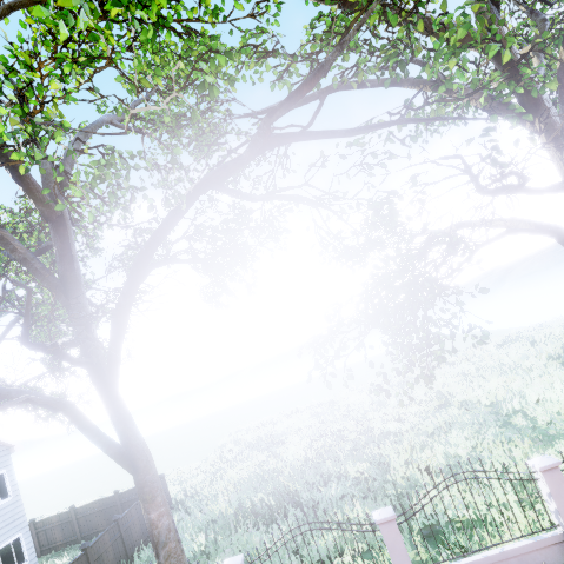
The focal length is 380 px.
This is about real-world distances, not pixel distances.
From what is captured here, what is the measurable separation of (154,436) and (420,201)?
77.3 metres

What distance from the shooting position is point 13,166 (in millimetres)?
6563

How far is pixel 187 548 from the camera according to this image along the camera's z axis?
13.4m

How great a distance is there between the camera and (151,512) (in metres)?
6.85

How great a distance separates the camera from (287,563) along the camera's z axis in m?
10.7

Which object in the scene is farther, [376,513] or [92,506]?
[92,506]

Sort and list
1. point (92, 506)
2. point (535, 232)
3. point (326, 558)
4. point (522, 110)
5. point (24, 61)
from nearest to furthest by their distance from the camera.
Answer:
1. point (24, 61)
2. point (522, 110)
3. point (535, 232)
4. point (326, 558)
5. point (92, 506)

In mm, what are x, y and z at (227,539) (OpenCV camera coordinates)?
(-2037, 9656, 13185)

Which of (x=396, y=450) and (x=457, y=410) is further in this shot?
(x=457, y=410)

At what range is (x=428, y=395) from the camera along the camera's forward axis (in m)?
25.4

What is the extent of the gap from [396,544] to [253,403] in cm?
6340

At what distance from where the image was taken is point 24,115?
4302mm

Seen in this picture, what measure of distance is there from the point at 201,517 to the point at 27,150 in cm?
1665

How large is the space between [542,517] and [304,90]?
11.0 meters

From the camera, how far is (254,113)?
10832 millimetres

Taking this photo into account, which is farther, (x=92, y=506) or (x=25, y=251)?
(x=92, y=506)

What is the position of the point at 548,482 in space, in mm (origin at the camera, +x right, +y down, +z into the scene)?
(5114, 3894, 7205)

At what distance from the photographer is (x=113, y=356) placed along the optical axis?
22.7 feet

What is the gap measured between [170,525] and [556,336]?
3267 cm

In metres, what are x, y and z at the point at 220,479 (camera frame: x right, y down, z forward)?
(-3.83, 12.34, 22.22)

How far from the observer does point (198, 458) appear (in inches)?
1319

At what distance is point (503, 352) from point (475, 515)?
81.9ft

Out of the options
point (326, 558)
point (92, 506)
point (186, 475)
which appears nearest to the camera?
point (326, 558)
